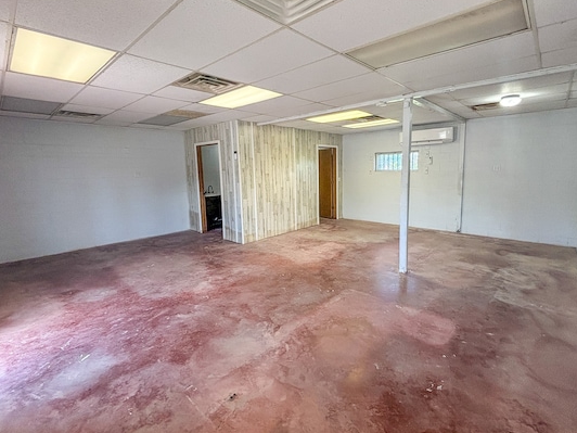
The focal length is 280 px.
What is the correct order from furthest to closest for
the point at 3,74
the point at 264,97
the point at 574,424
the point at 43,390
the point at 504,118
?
the point at 504,118 → the point at 264,97 → the point at 3,74 → the point at 43,390 → the point at 574,424

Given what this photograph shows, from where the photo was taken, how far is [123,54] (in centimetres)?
243

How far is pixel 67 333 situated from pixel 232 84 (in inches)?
120

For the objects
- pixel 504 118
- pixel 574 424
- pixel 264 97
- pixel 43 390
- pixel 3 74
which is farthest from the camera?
pixel 504 118

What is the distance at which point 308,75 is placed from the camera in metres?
2.94

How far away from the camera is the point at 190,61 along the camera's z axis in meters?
2.55

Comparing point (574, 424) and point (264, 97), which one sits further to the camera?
point (264, 97)

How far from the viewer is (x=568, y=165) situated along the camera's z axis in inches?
182

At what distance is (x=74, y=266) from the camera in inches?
190

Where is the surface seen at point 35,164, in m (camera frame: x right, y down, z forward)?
(-4.45, -0.94, 5.20)

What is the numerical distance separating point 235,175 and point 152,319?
3377 mm

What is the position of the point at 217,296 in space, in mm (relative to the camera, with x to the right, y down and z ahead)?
(-828, 945, 3457)

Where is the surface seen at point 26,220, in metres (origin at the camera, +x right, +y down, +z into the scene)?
(-4.55, 0.06, 5.20)

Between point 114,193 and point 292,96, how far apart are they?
4.54 meters

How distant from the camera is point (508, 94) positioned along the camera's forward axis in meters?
3.73

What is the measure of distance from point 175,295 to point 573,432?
358 centimetres

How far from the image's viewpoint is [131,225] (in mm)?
6458

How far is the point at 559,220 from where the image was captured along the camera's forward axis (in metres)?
4.82

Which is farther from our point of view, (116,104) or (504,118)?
(504,118)

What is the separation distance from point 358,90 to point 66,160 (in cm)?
547

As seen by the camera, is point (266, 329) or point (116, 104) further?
point (116, 104)

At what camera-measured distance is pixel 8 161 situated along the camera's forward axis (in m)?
4.95

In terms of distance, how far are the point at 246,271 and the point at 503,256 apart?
4137mm
